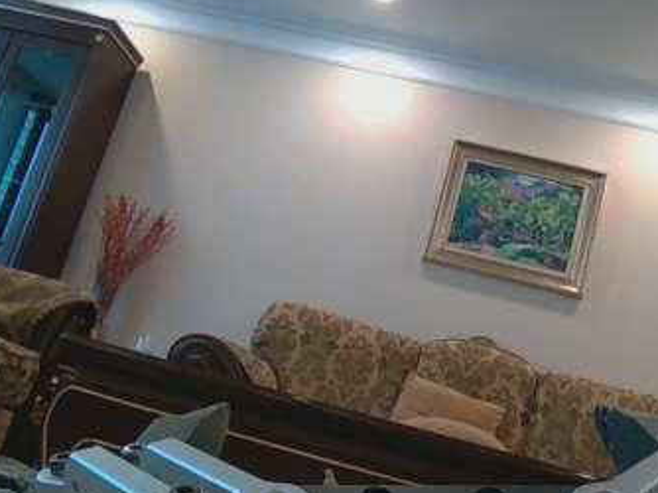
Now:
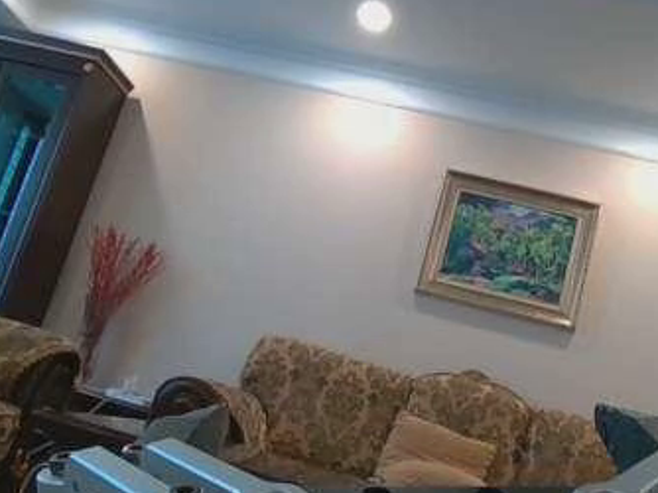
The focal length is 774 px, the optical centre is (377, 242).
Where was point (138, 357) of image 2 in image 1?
[149, 325]
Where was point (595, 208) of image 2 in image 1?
[602, 177]
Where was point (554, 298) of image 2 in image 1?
[561, 266]
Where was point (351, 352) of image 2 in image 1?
[361, 317]
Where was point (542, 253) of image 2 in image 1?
[549, 221]
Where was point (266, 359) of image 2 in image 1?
[277, 324]
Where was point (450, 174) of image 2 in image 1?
[457, 144]
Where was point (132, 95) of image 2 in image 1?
[142, 68]
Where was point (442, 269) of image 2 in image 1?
[449, 237]
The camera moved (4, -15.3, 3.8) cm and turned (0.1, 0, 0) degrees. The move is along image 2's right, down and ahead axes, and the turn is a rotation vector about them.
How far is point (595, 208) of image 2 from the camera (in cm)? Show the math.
Same point in image 1: (602, 177)
Lens distortion: small
With the camera's turn undone = (602, 177) rotated by (-0.1, 0, 0) degrees = (602, 178)
Shift in y = 178 - 208 = -30 px
Pixels from centre = 178 - 242 = -64 px
Depth = (focal length * move down - pixels from centre * move ahead) / shift = (774 * (-15.3) - (-64) * 3.8) / (-30) = (-11842.2 - (-243.2)) / (-30) = -11599 / (-30) = 386.6 cm
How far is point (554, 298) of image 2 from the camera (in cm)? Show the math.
Same point in image 1: (561, 266)
Lens distortion: small
With the camera's turn undone = (561, 266) rotated by (-0.1, 0, 0) degrees = (561, 267)
Shift in y = 267 - 298 = -31 px
Pixels from centre = 267 - 242 = 25 px
Depth = (focal length * move down - pixels from centre * move ahead) / shift = (774 * (-15.3) - 25 * 3.8) / (-31) = (-11842.2 - 95) / (-31) = -11937.2 / (-31) = 385.1 cm
